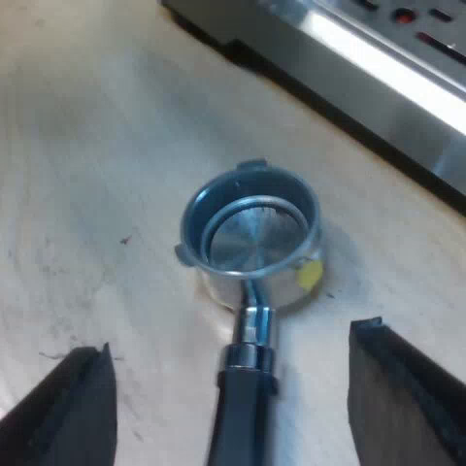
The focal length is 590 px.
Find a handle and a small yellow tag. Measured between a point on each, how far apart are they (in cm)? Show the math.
Handle: at (247, 388), depth: about 22.8 cm
Small yellow tag: at (310, 274), depth: about 24.5 cm
Offset in the image plane: about 5.1 cm
Depth offset = 24.5 - 22.8 = 1.7 cm
Straight-line distance = sqrt(offset in the image plane^2 + depth offset^2) = sqrt(5.1^2 + 1.7^2) = 5.4 cm
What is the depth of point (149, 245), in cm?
29.5
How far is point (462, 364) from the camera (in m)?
0.25
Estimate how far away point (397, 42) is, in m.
0.27
